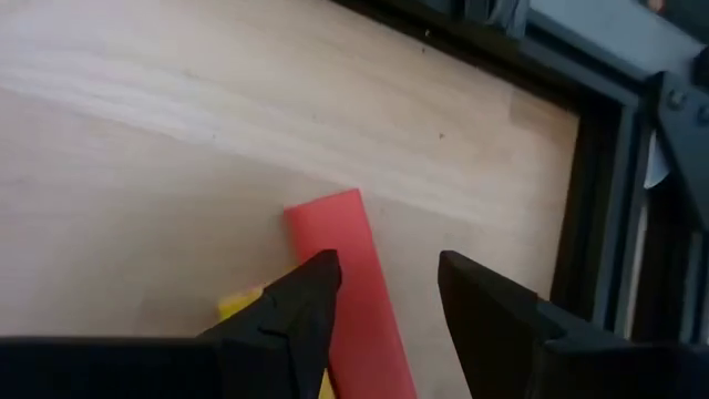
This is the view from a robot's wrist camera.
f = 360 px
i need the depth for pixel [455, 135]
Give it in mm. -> Roughly 127 mm
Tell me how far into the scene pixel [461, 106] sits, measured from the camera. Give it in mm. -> Roughly 128 mm
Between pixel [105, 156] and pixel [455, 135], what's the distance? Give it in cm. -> Roughly 10.7 cm
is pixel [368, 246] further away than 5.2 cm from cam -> Yes
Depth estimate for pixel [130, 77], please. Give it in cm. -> Roughly 9.4 cm
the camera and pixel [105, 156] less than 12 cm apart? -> Yes
